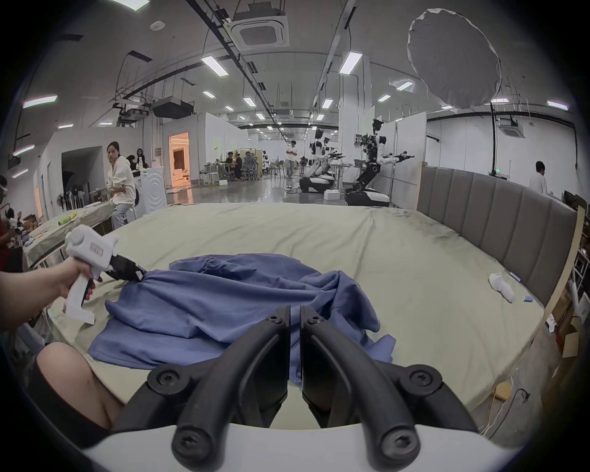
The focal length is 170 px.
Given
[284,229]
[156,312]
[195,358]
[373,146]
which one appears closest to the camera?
[195,358]

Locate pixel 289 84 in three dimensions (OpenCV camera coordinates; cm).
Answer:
(-28.0, -714.7, 615.8)

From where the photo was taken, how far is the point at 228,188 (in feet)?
16.330

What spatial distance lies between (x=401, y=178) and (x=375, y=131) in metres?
1.083

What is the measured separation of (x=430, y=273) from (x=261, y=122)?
877.1 cm

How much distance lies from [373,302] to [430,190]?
3.442 ft

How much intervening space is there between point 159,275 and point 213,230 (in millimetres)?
362

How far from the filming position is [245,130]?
708.7cm

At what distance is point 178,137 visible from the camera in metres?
5.854

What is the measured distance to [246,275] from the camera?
1.229 feet

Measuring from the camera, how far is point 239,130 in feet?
23.006

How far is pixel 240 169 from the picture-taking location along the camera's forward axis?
6.596m

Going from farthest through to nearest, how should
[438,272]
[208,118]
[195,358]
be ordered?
1. [208,118]
2. [438,272]
3. [195,358]

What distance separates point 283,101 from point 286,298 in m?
9.346

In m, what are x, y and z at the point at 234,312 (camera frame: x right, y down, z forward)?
(-0.104, 0.131, 0.270)

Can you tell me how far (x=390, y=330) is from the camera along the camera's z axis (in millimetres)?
249

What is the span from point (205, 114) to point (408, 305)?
824.3 centimetres

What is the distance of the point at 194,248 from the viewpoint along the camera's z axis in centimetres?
51.3

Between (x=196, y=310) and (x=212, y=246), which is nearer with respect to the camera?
(x=196, y=310)

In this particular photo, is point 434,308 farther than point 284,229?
No

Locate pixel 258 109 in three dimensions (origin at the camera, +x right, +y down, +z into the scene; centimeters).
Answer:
(-170.9, -601.0, 676.6)

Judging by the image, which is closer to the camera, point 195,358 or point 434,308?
point 195,358

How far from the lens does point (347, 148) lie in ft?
18.038
